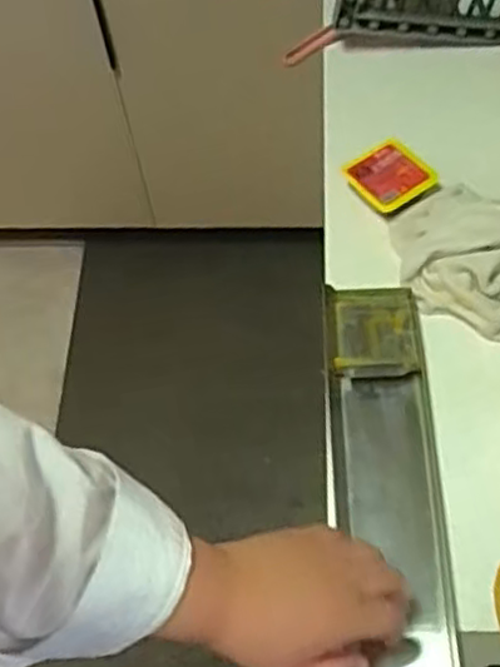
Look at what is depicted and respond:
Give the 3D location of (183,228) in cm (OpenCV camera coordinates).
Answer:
(-13.3, -21.3, 170.7)

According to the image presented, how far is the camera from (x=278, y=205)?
5.380 feet

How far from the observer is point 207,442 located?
63.43 inches

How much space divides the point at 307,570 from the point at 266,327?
3.434 ft

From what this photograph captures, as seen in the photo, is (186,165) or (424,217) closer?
(424,217)

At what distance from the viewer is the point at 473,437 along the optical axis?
0.669 meters

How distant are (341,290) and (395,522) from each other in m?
0.211

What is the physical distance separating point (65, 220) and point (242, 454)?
23.08 inches

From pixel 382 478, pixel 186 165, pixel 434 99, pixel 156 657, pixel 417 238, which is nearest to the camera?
pixel 382 478

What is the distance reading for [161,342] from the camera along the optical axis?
1.557m

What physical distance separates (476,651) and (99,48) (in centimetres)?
107.8

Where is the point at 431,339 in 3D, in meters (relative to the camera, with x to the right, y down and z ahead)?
(0.159, 0.006, 0.713)

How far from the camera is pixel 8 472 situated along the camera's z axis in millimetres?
401

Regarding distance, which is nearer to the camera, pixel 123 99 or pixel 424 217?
pixel 424 217

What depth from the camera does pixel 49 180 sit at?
1.611 meters

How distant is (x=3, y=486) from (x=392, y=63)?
71.1 centimetres

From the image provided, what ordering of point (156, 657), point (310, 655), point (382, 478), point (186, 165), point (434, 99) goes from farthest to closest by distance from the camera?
point (186, 165) > point (156, 657) > point (434, 99) > point (382, 478) > point (310, 655)

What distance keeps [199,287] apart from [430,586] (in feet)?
3.543

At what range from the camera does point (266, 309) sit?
1.565 metres

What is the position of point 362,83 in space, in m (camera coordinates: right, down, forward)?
(0.132, -0.290, 0.960)

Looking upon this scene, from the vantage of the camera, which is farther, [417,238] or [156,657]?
[156,657]

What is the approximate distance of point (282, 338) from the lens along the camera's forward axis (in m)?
1.534

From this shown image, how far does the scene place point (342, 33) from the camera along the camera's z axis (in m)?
0.894
